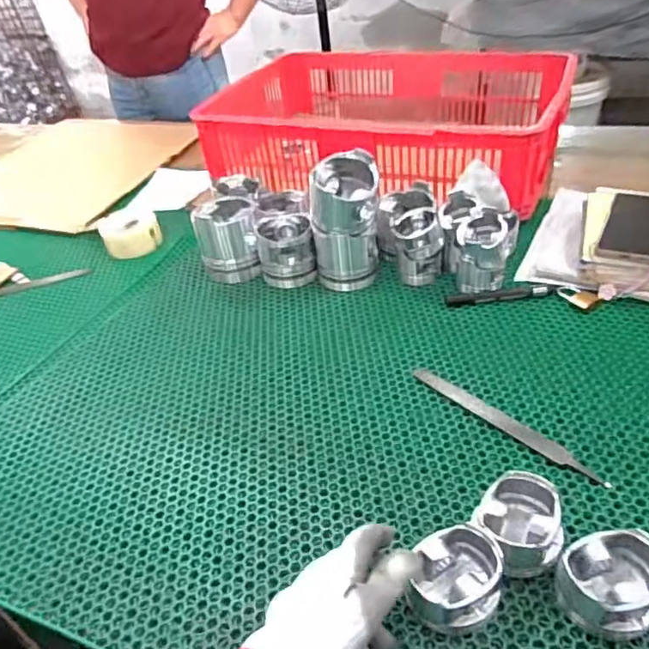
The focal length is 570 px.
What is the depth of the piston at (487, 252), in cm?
76.4
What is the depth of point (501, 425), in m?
0.58
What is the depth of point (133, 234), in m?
0.96
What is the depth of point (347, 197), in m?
0.72
